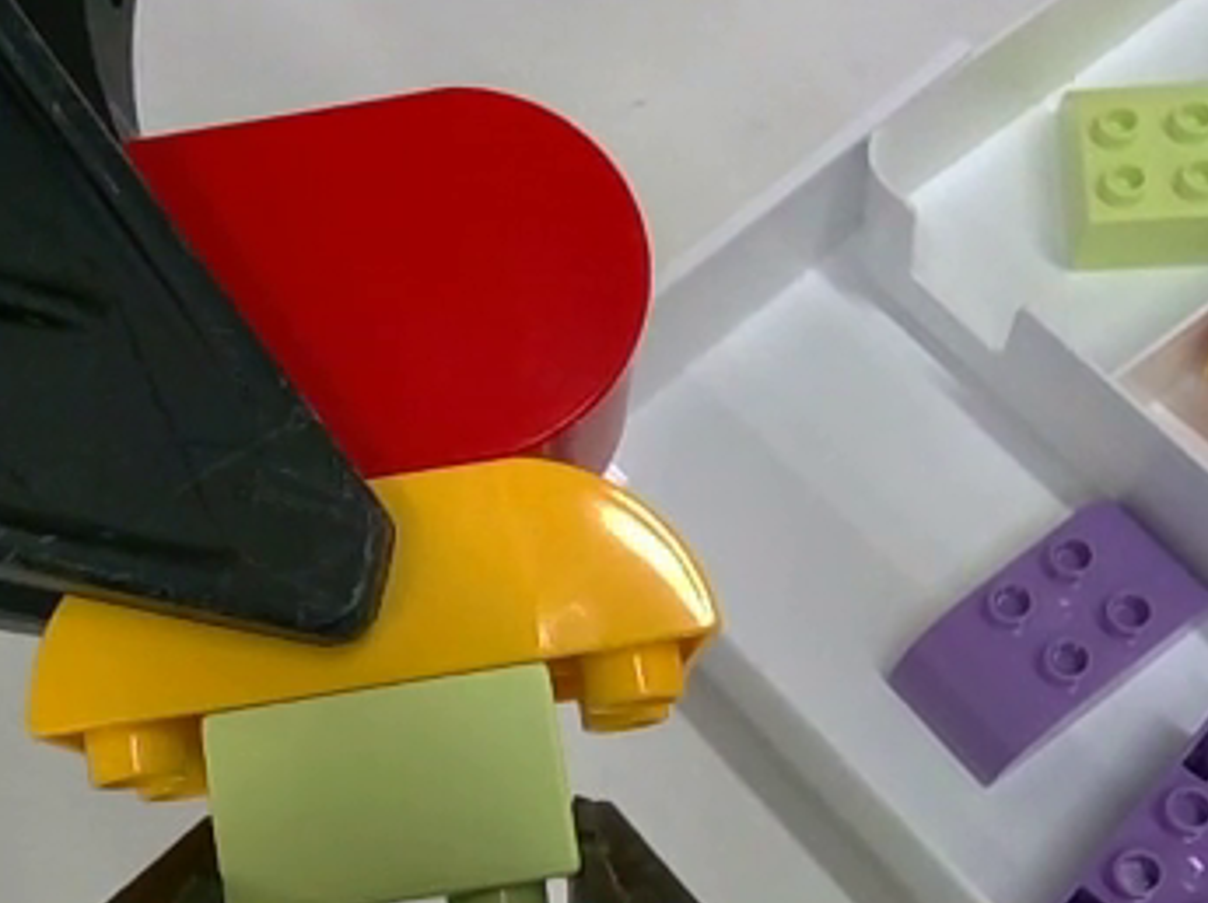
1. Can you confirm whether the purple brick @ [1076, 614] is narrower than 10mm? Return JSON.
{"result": false}
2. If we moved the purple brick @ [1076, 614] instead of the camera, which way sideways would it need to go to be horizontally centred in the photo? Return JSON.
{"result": "left"}
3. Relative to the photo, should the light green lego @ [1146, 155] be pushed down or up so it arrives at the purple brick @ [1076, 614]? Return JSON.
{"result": "down"}
